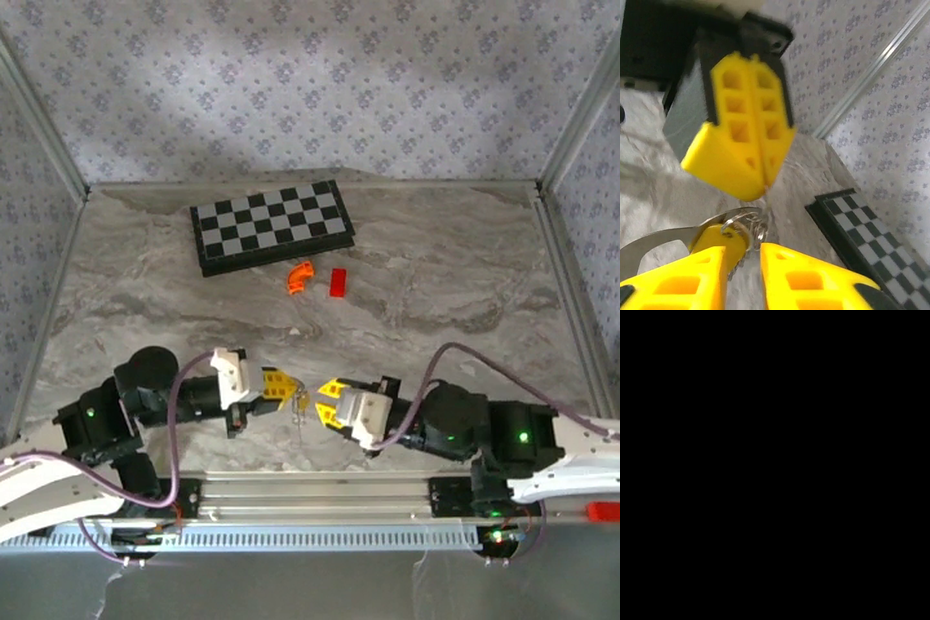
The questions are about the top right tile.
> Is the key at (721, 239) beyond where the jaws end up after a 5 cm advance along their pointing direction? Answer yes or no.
No.
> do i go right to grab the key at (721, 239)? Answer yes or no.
No.
